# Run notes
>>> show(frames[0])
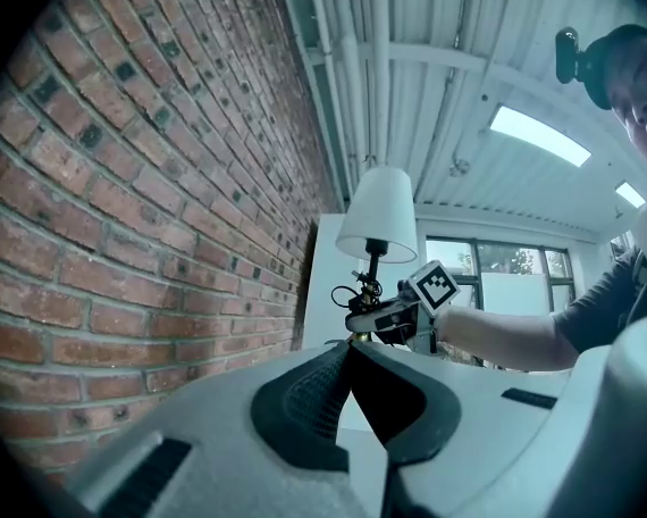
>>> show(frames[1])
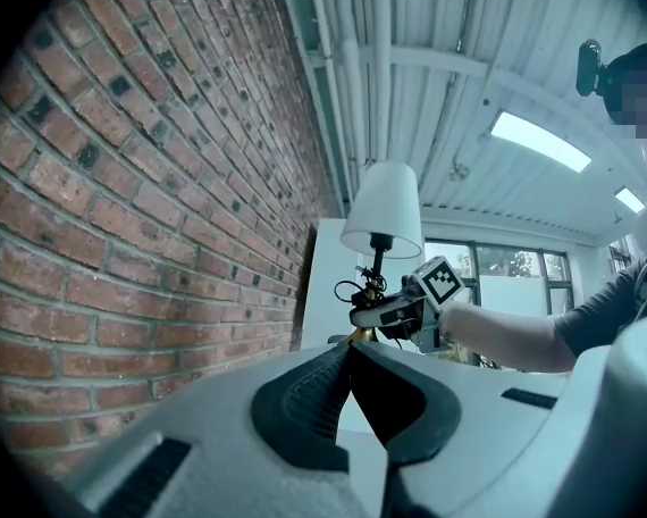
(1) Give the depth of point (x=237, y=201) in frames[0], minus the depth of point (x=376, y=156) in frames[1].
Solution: -0.706 meters
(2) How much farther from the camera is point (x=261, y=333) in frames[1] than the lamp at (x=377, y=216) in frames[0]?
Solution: 0.364 meters
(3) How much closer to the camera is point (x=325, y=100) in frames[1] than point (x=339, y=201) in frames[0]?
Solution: 0.933 meters
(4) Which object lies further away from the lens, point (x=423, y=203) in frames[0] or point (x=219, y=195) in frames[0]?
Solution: point (x=423, y=203) in frames[0]
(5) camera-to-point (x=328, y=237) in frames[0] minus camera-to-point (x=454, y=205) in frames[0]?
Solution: -1.055 meters
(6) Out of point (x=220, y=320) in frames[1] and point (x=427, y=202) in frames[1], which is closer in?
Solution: point (x=220, y=320) in frames[1]
